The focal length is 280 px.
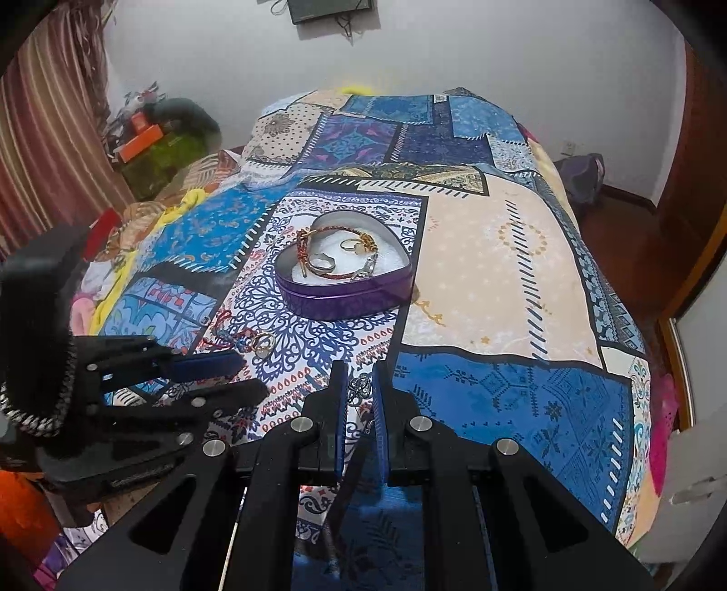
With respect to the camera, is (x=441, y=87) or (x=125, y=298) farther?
(x=441, y=87)

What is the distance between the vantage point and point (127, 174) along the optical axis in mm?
1182

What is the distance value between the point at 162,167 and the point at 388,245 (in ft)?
5.354

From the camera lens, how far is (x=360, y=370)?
0.167 meters

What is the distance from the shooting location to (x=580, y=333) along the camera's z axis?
166mm

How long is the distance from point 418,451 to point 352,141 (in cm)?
60.8

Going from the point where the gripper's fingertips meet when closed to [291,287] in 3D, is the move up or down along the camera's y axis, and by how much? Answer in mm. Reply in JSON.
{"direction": "up", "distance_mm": 46}

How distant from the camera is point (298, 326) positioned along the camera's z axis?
0.201 meters

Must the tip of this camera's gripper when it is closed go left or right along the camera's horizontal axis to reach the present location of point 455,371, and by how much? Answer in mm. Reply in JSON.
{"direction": "right", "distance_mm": 60}

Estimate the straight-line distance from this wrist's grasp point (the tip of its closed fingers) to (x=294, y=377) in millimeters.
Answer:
58

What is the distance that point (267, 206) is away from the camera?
345mm

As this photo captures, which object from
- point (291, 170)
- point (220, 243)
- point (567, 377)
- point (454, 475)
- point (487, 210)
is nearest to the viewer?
point (454, 475)

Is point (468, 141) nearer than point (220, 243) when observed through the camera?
No

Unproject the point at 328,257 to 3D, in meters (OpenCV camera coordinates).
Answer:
(-0.019, -0.033, 0.213)

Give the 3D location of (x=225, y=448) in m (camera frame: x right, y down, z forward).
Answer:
(-0.035, 0.040, 0.063)

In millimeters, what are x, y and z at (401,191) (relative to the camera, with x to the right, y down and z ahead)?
(54, -126, 303)

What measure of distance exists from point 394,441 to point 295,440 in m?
0.028

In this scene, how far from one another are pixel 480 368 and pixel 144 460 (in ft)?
0.602

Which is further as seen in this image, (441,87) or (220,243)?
(441,87)

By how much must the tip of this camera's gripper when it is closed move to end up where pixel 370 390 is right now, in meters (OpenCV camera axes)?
(0.008, 0.013, 0.021)

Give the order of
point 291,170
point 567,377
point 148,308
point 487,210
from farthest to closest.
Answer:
point 291,170 > point 487,210 > point 148,308 > point 567,377

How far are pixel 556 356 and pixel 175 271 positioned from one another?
364mm

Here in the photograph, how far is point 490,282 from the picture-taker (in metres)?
0.211

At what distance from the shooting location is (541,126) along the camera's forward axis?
102.1cm

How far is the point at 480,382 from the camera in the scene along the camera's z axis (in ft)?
0.491

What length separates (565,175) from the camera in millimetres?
957

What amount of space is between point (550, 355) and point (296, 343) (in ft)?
0.581
